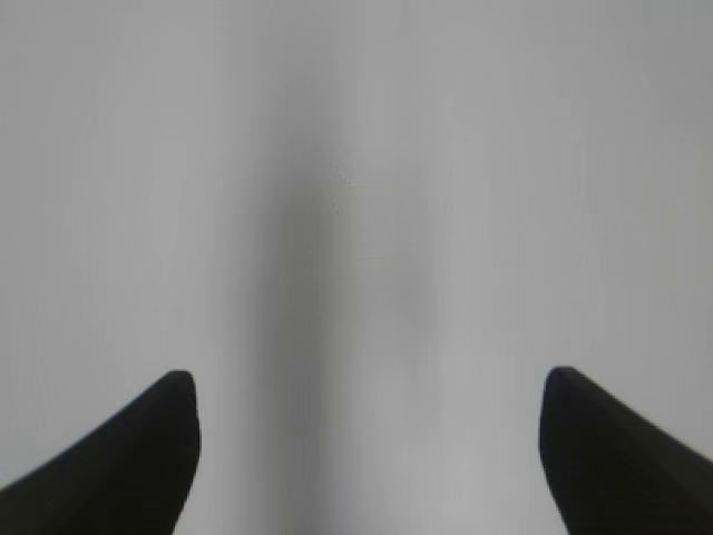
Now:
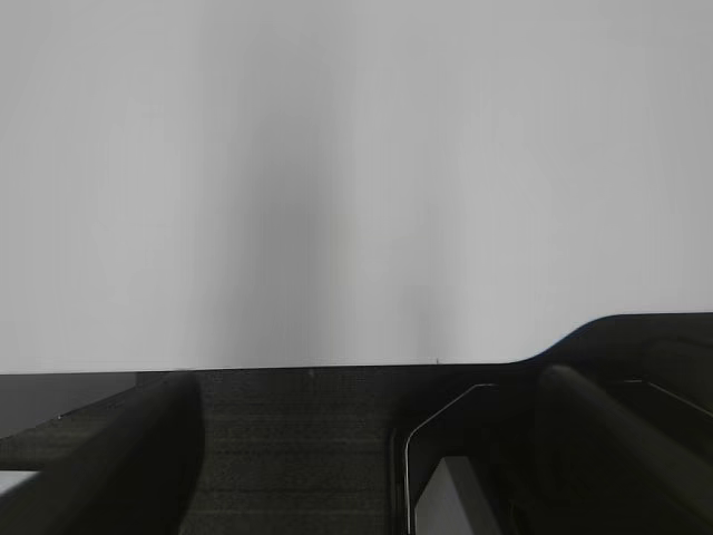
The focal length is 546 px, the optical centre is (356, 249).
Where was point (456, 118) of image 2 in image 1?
[475, 368]
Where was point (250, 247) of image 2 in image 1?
[306, 481]
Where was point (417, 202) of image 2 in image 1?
[445, 441]
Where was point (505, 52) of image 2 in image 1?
[514, 311]
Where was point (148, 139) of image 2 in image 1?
[221, 385]
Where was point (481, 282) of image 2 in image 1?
[501, 515]
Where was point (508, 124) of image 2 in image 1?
[519, 373]
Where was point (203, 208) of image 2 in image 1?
[267, 445]
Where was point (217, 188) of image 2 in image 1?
[278, 428]
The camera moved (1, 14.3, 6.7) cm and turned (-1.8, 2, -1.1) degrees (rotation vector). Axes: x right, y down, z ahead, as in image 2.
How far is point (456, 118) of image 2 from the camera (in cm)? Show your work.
Same point in image 1: (475, 368)
Lens distortion: small
Corrected for the turn = (475, 368) rotated by (1.8, -2, 1.1) degrees = (452, 351)
Shift in y = 351 - 118 = 233 px
Pixels from centre = 351 - 249 = 102 px
Depth = (focal length · move down - pixels from centre · move ahead) / shift = (546 · 14.3 - 102 · 6.7) / 233 = (7807.8 - 683.4) / 233 = 7124.4 / 233 = 30.6 cm
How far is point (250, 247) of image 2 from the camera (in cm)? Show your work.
Same point in image 1: (306, 481)
Lens distortion: small
Corrected for the turn = (306, 481) rotated by (1.8, -2, 1.1) degrees = (283, 461)
Shift in y = 461 - 247 = 214 px
Pixels from centre = 461 - 249 = 212 px
Depth = (focal length · move down - pixels from centre · move ahead) / shift = (546 · 14.3 - 212 · 6.7) / 214 = (7807.8 - 1420.4) / 214 = 6387.4 / 214 = 29.8 cm
